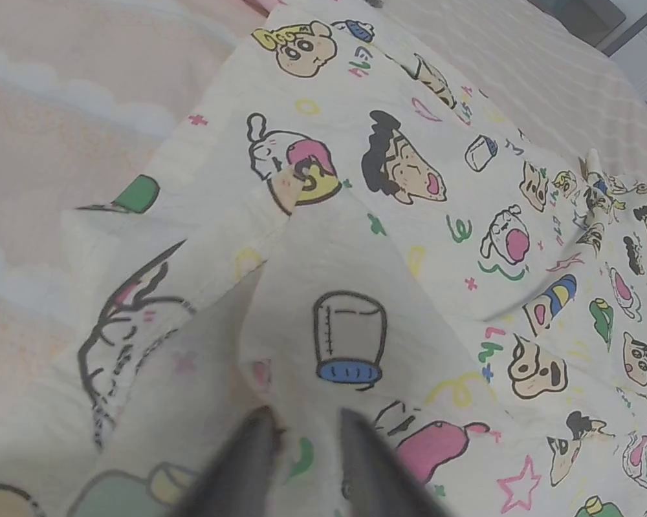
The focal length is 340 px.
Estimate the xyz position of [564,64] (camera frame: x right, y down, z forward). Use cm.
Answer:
(51.7, -40.2, 55.0)

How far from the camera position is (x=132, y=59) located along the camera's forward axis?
124 millimetres

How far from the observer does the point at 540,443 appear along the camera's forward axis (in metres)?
0.129

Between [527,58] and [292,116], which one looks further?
[527,58]

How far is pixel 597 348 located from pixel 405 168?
0.201 meters

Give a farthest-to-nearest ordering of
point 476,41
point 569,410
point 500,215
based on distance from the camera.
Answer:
point 476,41
point 500,215
point 569,410

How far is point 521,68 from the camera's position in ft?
1.276

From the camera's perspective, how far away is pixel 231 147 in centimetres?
12.8

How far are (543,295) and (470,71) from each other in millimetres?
236

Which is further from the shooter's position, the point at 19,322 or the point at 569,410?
the point at 569,410

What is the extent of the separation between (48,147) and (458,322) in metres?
0.173

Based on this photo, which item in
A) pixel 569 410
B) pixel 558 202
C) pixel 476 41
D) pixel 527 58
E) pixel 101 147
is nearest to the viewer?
pixel 101 147

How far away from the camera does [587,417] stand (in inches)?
5.92

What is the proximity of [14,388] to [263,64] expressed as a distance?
0.560 ft

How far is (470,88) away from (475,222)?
0.122 meters

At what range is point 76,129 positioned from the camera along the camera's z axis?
103mm

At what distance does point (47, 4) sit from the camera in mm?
113

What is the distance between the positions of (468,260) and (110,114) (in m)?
0.180

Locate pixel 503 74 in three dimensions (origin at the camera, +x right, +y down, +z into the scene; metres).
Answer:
(0.212, -0.211, 0.330)

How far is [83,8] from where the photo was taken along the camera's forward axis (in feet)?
0.398

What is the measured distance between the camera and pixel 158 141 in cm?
11.7

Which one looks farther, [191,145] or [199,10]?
[199,10]

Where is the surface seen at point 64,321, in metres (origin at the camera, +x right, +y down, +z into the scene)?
(-0.077, 0.020, 0.083)
